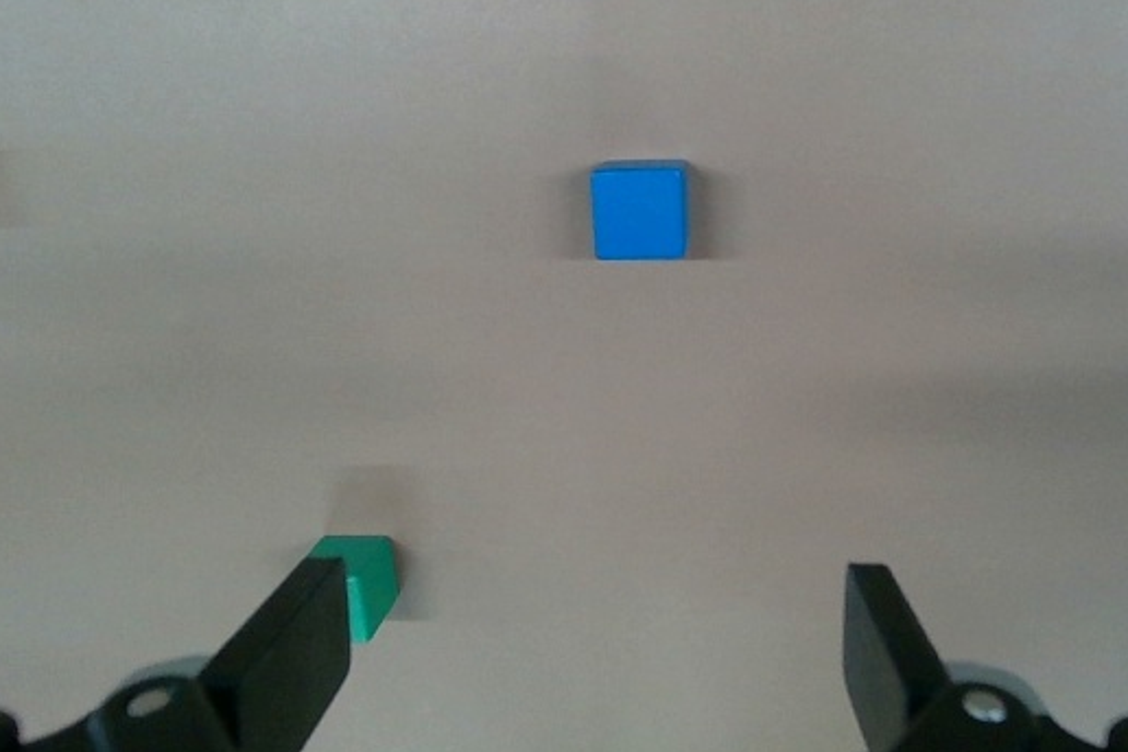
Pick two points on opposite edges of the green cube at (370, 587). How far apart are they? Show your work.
Real size ~ 6.3 cm
Endpoints: (344, 536), (386, 618)
Apparent size = sqrt((386 - 344)**2 + (618 - 536)**2) = 92 px
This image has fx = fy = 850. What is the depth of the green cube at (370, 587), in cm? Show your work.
Depth = focal length * real size / apparent size = 850 * 6.3 / 92 = 58.2 cm
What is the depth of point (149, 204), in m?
0.537
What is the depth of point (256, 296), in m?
0.546
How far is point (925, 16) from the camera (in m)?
0.466
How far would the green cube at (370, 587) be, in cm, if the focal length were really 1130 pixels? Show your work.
Depth = focal length * real size / apparent size = 1130 * 6.3 / 92 = 77.4 cm
